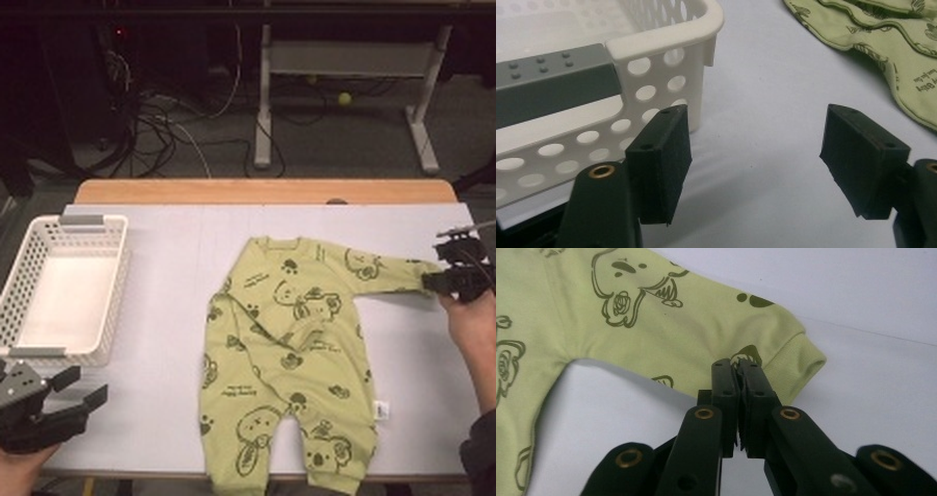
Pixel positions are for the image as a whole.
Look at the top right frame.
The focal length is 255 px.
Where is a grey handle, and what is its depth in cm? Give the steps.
Pixel: (553, 82)
Endpoints: (543, 54), (559, 110)
Span in pixels = √((559 − 543)² + (110 − 54)²) = 58 px
Real span ≈ 1.6 cm
Depth = focal length × real span / span in pixels = 255 × 1.6 / 58 = 7.0 cm
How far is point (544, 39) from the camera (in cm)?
18.5
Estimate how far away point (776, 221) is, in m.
0.131
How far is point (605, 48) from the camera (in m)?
0.079
